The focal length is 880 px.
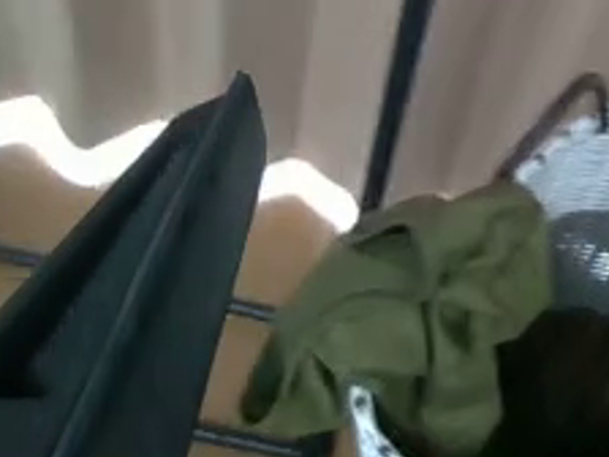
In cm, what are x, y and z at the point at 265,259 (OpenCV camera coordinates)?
(-4.0, 3.6, 109.3)

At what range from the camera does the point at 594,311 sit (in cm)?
95.1

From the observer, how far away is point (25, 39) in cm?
110.4

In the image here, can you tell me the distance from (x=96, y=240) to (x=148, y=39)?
0.967m

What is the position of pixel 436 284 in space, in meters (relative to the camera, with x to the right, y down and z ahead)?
(0.086, 0.036, 0.569)

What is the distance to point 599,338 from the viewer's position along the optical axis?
94.1 centimetres

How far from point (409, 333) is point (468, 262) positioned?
6.1 cm

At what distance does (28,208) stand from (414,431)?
0.625m

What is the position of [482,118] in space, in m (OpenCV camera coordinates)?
(0.227, -0.139, 1.101)

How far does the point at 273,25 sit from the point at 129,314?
0.926 m

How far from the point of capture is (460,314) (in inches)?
23.19

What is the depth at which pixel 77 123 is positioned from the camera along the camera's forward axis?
44.78 inches

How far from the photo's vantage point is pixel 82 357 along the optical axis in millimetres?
117

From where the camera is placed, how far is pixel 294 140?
1172mm

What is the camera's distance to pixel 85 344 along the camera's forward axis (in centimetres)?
11.8

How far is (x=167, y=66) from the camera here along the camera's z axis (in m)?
1.100
